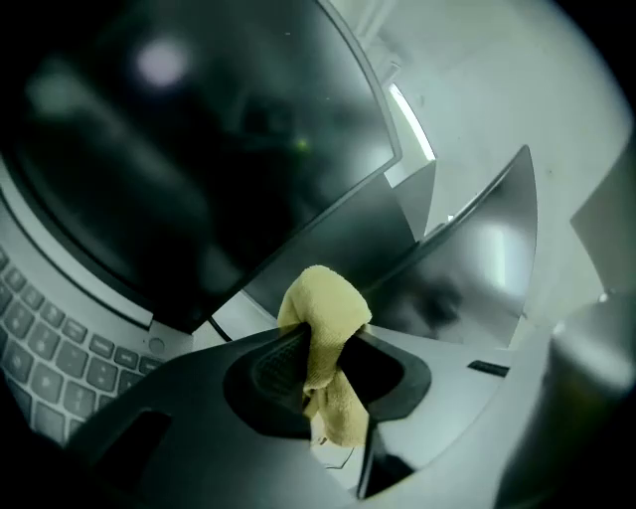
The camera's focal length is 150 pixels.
Calculate the distance from point <406, 145> to point <412, 144>. Use centimeters.
=> 15 centimeters.
Which of point <438, 183> and point <399, 138> is at the greater distance from the camera?
=> Point <438, 183>.
What's the distance from my viewpoint to point <412, 144>? Use centimeters.
=> 222 centimeters.
Given 100 centimeters, is point <406, 145> nearer the camera than that? Answer yes or no.
=> No.
Point <439, 137> closer than 100 centimeters to the lens? Answer yes or no.
=> No.
